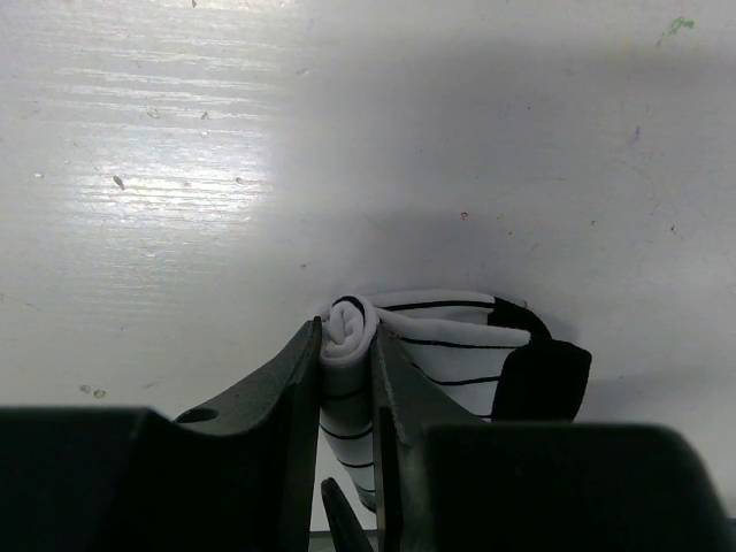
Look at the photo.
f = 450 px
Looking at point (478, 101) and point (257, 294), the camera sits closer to point (478, 101).
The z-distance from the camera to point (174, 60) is 12 cm.
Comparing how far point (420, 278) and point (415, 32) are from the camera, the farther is point (420, 278).
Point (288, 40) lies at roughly 12 cm from the camera.
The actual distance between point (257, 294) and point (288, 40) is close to 8 cm.
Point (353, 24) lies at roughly 12 cm from the camera.
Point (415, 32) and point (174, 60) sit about 7 cm from each other.
